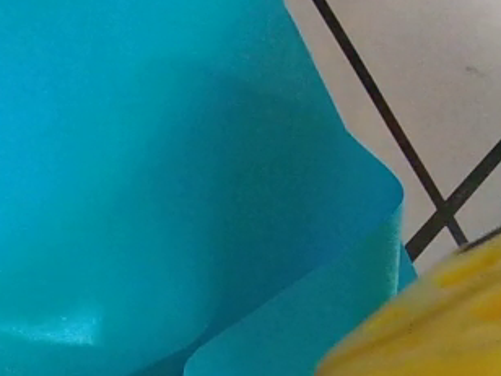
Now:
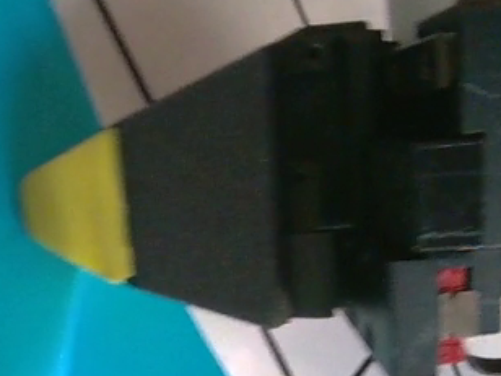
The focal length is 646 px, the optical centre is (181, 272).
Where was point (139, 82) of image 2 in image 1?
[369, 85]
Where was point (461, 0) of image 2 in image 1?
moved
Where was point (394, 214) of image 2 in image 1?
out of view
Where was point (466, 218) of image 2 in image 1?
out of view
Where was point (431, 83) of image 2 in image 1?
out of view
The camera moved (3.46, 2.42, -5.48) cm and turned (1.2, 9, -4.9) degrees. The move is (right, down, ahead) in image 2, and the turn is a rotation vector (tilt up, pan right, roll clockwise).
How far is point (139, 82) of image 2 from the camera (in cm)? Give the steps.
Match in image 1: (369, 85)
Lens distortion: small
With the camera's turn undone = (369, 85) rotated by (-1.2, -9, 4.9) degrees = (276, 117)
Shift in x = 276 - 139 = 137 px
Pixels from centre = 276 - 181 = 95 px
Depth = (focal length × move right - pixels from centre × move ahead) / shift = (646 × 3.46 - 95 × (-5.48)) / 137 = (2235.16 - (-520.6)) / 137 = 2755.76 / 137 = 20.1 cm
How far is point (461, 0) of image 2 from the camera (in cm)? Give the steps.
Match in image 1: it moved, so can't triangulate
Depth by eye ≈ 10.7 cm
